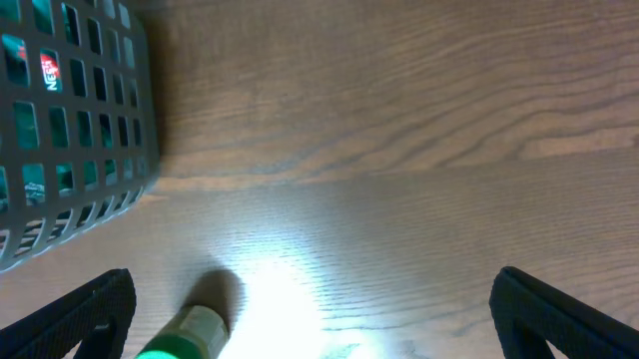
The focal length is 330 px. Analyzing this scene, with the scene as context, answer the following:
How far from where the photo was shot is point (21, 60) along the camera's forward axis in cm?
18.9

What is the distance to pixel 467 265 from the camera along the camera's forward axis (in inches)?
12.98

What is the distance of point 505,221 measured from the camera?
32.1 cm

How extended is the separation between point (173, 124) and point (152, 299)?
203mm

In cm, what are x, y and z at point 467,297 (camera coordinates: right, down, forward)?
(15.6, 12.4, 33.3)

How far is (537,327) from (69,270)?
46.6 centimetres

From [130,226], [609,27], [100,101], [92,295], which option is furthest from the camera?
[130,226]

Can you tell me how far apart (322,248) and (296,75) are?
0.182m

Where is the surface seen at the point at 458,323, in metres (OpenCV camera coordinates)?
(0.149, 0.153, 0.337)

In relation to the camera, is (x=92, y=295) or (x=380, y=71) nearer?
(x=92, y=295)

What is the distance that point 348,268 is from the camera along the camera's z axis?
343mm

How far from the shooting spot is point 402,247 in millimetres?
335

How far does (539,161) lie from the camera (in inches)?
12.27

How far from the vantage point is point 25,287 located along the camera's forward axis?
0.388 metres

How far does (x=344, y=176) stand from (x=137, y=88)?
0.218m

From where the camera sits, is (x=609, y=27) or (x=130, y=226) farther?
(x=130, y=226)

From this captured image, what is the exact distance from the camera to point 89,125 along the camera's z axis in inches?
9.32

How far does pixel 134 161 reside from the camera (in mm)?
291

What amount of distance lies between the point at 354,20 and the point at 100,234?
1.198 ft

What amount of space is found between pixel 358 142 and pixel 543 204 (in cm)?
19.1

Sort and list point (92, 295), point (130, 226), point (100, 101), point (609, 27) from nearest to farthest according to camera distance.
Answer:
1. point (92, 295)
2. point (100, 101)
3. point (609, 27)
4. point (130, 226)

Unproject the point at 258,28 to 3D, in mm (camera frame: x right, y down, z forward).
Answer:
(-59, -152, 327)
